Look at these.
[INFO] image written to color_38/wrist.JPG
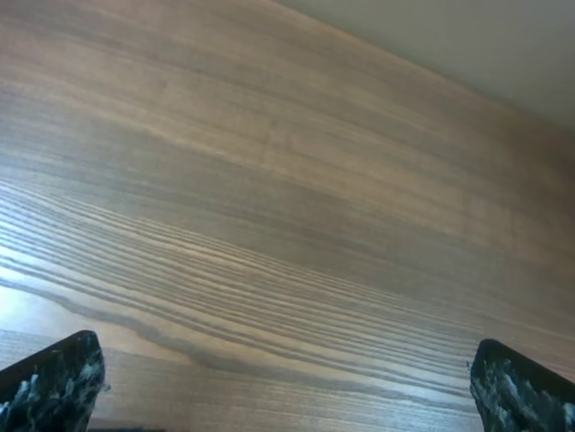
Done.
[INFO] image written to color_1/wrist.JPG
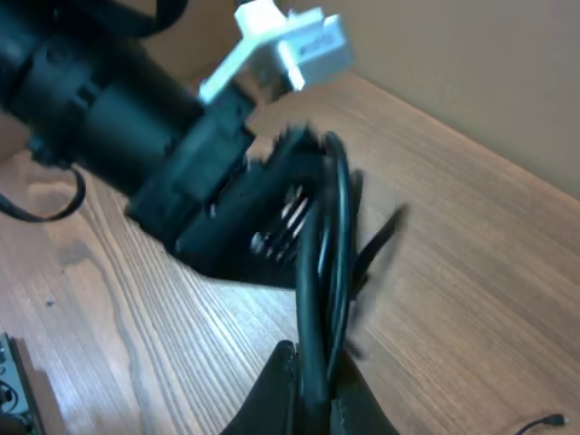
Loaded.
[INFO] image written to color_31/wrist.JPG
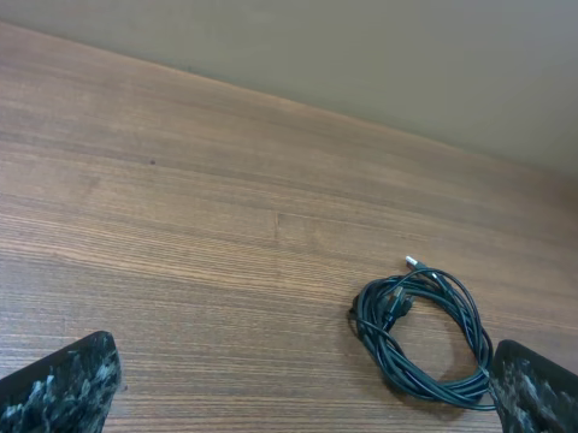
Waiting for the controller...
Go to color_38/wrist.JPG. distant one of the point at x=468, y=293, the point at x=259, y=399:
the point at x=468, y=293
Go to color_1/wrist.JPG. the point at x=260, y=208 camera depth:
5.6 inches
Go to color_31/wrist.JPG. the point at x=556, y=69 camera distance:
23.8 inches
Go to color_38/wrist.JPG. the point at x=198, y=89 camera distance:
22.9 inches
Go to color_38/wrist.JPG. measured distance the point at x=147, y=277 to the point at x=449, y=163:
21.9 inches
